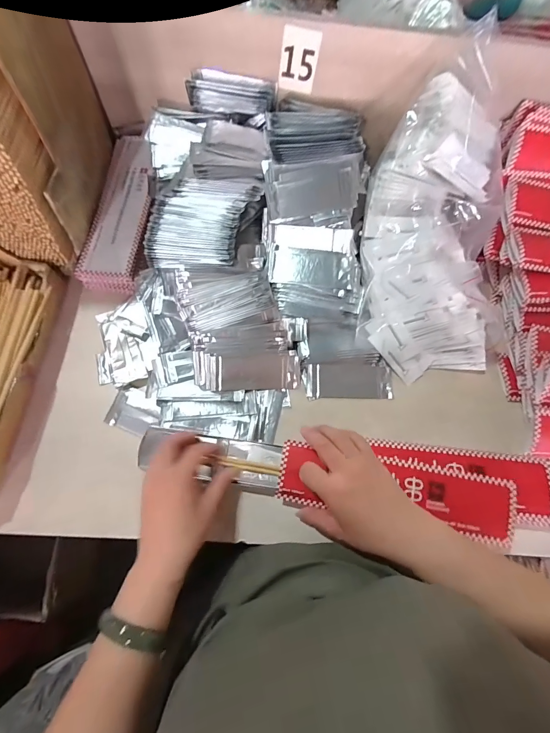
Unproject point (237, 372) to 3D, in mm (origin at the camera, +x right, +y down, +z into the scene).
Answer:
(-51, 9, 447)

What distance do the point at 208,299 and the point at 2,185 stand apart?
9.93 inches

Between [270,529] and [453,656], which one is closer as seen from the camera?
[453,656]

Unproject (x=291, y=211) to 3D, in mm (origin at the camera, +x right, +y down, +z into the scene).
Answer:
(23, -221, 464)

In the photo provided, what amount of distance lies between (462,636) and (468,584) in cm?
10.2

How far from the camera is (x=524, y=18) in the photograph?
0.76m

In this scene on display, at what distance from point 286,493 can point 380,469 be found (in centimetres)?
11.3

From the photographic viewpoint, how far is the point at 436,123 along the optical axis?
413 mm

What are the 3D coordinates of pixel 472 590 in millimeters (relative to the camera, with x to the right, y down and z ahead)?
(165, 187, 273)

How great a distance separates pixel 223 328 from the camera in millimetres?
442

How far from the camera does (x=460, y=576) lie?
0.922 ft

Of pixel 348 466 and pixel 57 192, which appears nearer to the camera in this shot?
pixel 348 466

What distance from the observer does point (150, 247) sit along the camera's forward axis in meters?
0.45

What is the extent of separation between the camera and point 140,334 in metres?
0.47

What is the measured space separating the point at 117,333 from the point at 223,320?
0.529 ft

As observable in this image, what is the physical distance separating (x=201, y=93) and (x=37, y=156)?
0.806ft

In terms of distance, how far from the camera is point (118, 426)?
0.43 m

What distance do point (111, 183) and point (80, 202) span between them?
0.286 feet

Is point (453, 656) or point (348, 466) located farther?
point (348, 466)

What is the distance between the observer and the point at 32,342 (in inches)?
16.99

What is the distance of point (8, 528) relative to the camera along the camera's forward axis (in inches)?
15.39

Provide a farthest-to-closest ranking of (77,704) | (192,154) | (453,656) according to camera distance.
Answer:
1. (192,154)
2. (77,704)
3. (453,656)

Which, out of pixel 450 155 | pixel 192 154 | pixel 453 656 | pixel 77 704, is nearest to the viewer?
pixel 453 656
